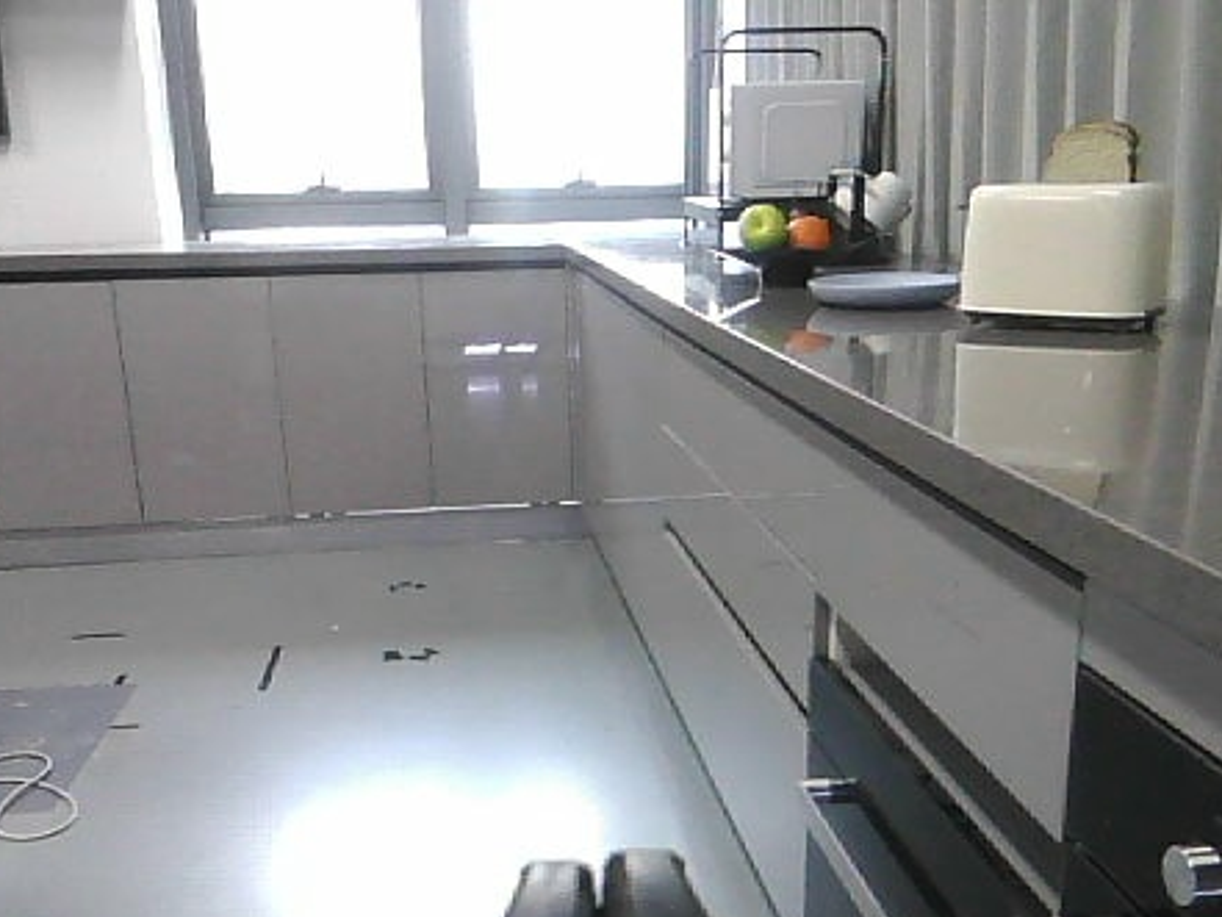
To fit around the toaster at (1054,250), the fingers should spread 14.8 centimetres.
Seen from the camera, the oven knob at (1195,871) lies at a depth of 71.1 centimetres.
The camera depth at the toaster at (1054,250) is 156.2 centimetres.
Measured point to point, the oven knob at (1195,871) and the toaster at (1054,250) are 103.0 centimetres apart.
